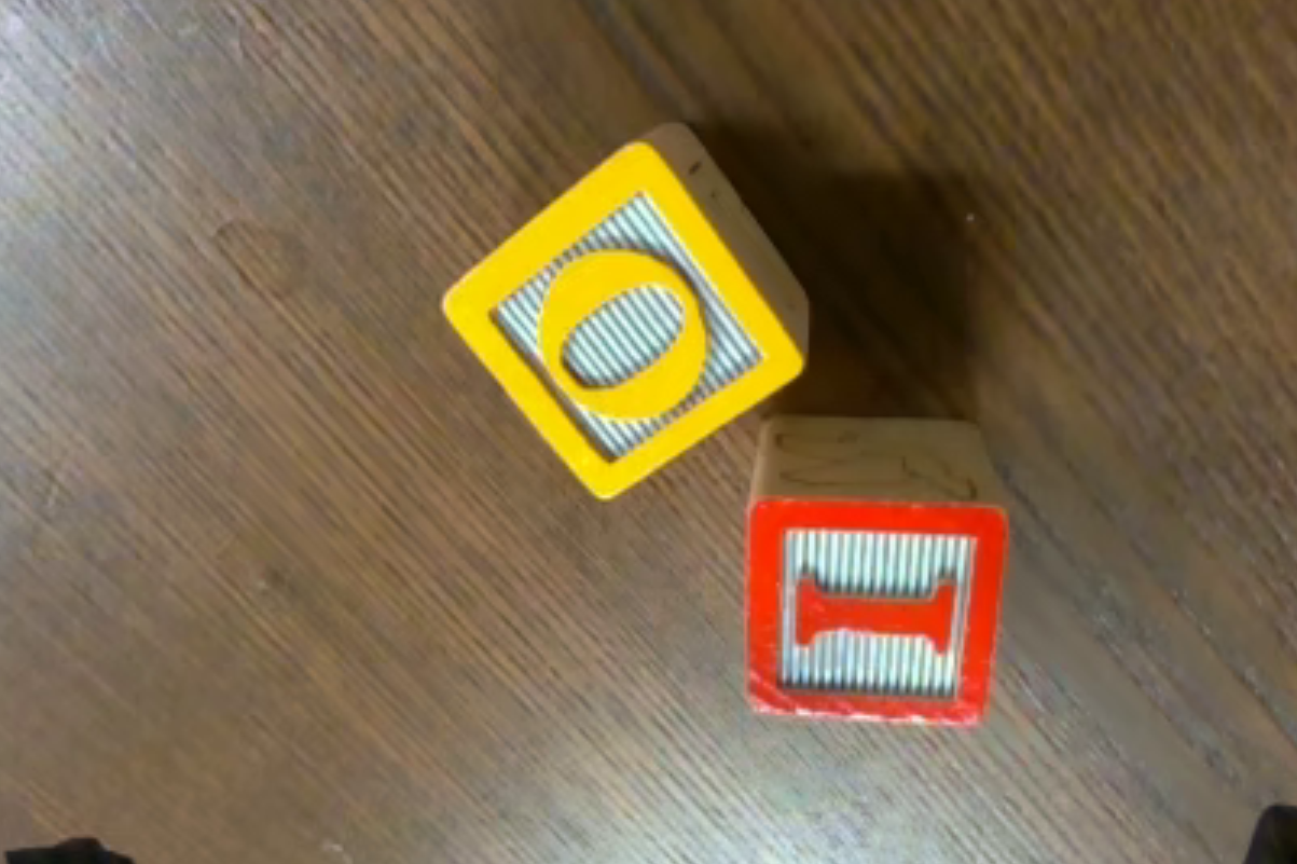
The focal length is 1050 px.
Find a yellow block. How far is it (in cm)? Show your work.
Pixel: (648, 241)
Endpoints: (553, 202), (717, 427)
Size in pixels = √((717 - 553)² + (427 - 202)²) = 278 px
Real size ≈ 3.0 cm
Distance = focal length × real size / size in pixels = 1050 × 3.0 / 278 = 11.3 cm
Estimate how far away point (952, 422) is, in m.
0.144
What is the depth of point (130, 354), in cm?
16.2
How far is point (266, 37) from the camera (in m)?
0.139
